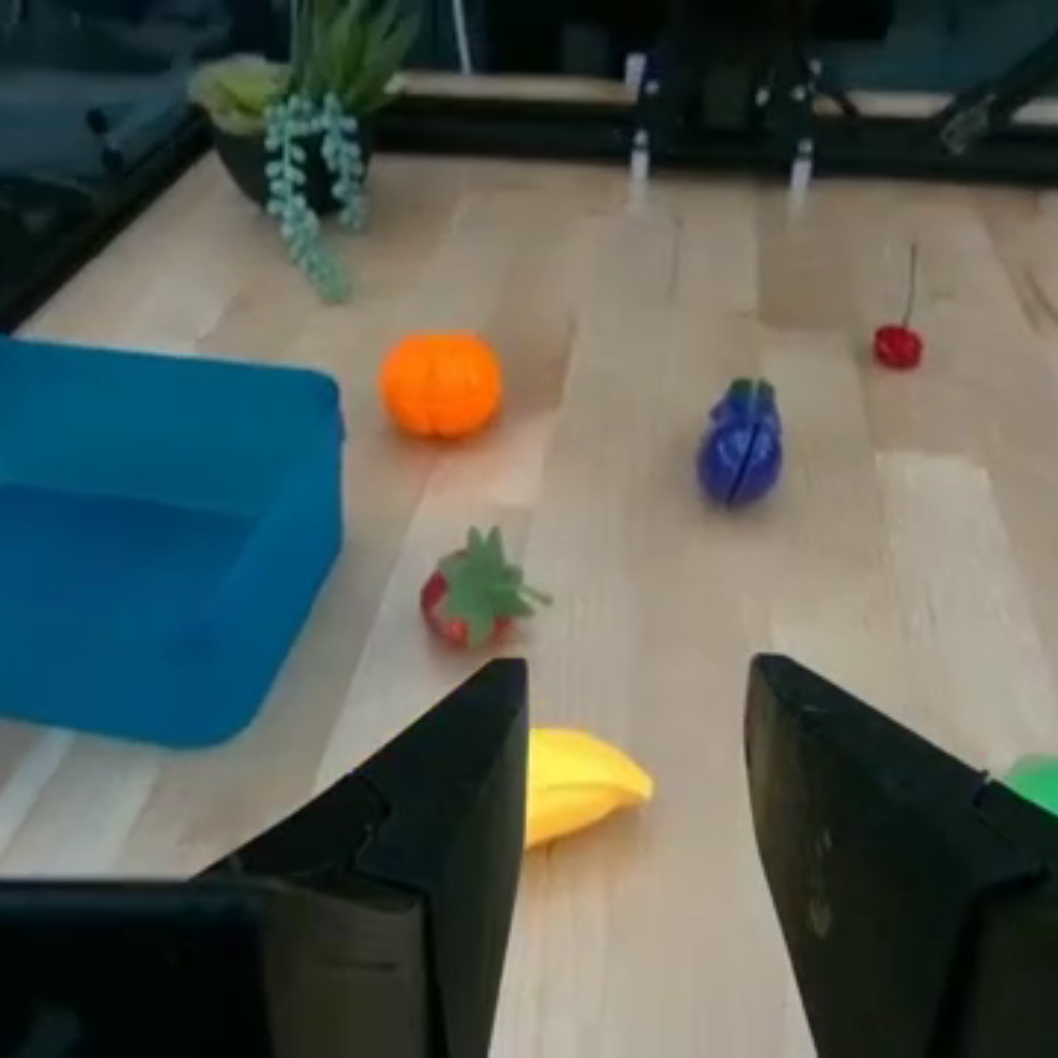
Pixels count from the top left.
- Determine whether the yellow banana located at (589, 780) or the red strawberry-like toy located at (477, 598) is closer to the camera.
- the yellow banana
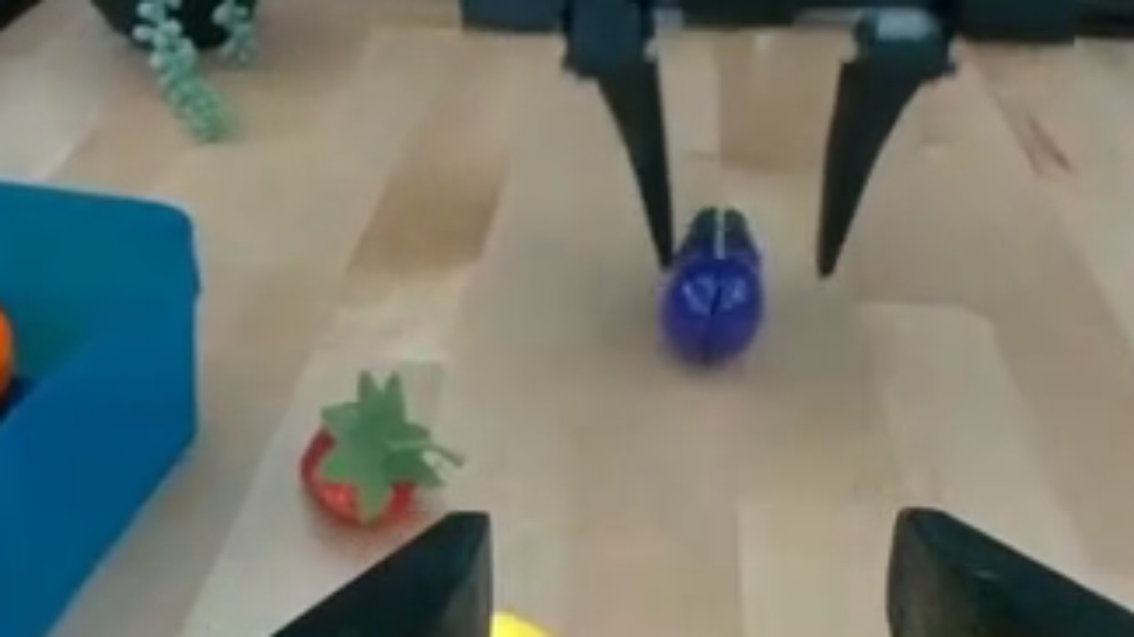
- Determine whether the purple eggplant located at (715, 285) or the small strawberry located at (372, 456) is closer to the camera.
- the small strawberry
